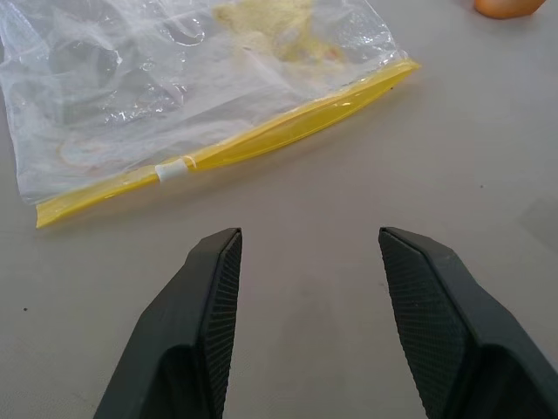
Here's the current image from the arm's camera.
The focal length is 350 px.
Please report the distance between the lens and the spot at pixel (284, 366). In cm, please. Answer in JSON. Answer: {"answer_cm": 8.8}
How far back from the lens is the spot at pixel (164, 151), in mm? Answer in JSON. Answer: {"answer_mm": 158}
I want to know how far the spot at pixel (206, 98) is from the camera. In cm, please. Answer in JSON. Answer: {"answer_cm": 18.0}
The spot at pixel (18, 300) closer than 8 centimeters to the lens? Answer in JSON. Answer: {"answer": false}
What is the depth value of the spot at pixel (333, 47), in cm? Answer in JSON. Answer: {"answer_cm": 22.5}
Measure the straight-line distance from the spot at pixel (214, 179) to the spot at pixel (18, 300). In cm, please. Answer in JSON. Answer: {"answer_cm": 8.2}
